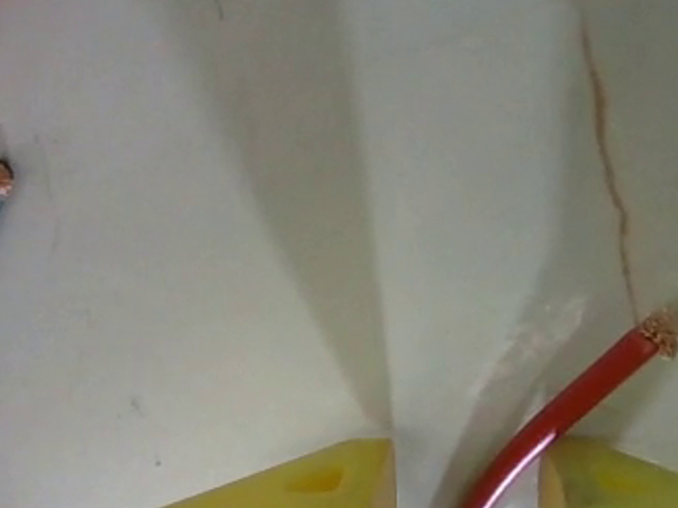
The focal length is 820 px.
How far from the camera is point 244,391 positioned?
0.098 metres

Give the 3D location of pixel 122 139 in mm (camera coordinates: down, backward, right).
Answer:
(-11, -83, -21)

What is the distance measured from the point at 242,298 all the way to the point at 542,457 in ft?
0.122

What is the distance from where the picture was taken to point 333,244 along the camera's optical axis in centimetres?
8.3

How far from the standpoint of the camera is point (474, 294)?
0.081 m

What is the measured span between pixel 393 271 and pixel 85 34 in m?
0.037

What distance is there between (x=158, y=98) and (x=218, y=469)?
0.050 metres

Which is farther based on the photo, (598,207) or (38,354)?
(38,354)

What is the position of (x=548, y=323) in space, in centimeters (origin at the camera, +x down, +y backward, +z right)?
(0.7, -8.1, 2.1)

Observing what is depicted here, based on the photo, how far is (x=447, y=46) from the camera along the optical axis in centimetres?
6.8

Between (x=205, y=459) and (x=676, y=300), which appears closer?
(x=676, y=300)

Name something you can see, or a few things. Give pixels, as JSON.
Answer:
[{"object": "red wire", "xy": [517, 469]}]

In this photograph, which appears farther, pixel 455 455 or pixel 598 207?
pixel 455 455

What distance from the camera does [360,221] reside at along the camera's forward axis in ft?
0.264

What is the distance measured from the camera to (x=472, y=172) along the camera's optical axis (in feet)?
0.243

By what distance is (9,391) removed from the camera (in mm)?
110

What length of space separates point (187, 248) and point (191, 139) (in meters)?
0.013

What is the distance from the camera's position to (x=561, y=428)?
0.085 m
